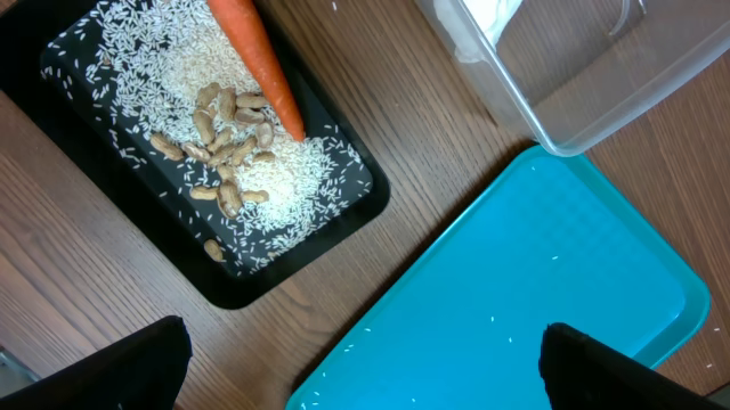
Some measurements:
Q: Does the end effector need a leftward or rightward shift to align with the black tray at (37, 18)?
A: Hmm, left.
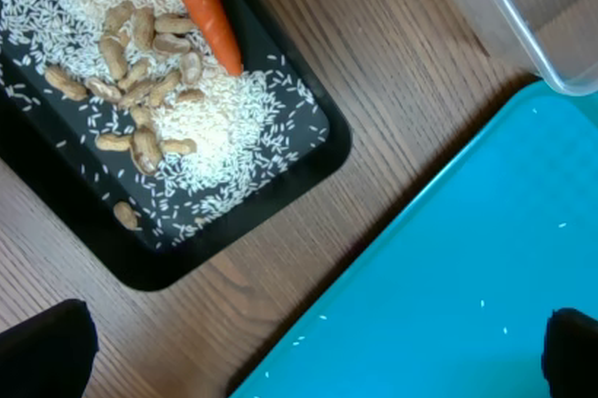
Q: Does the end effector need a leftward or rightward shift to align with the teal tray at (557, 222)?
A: Hmm, right.
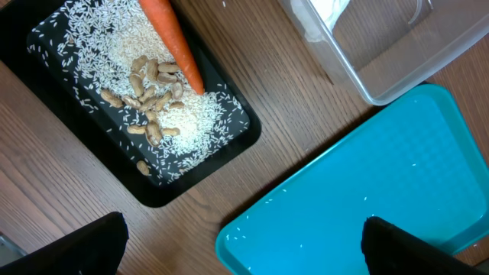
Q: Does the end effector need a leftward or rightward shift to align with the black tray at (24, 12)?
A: Hmm, left.
